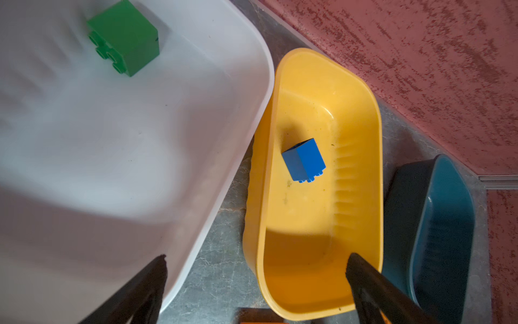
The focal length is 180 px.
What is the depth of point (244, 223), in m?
0.210
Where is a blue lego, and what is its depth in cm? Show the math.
Location: (303, 158)
Opposite edges: (296, 144), (312, 180)
Size in the image = sqrt((312 - 296)^2 + (180 - 144)^2) = 39 px
Real size ≈ 4.5 cm
Depth = focal length * real size / size in the image = 180 * 4.5 / 39 = 20.8 cm
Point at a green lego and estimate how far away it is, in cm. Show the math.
Location: (123, 35)
Opposite edges: (100, 56), (146, 19)
Size in the image = sqrt((146 - 100)^2 + (56 - 19)^2) = 59 px
Real size ≈ 5.0 cm
Depth = focal length * real size / size in the image = 180 * 5.0 / 59 = 15.3 cm
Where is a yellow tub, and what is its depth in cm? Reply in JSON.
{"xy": [308, 223], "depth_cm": 24.7}
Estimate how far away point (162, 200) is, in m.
0.173
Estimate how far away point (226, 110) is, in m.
0.209
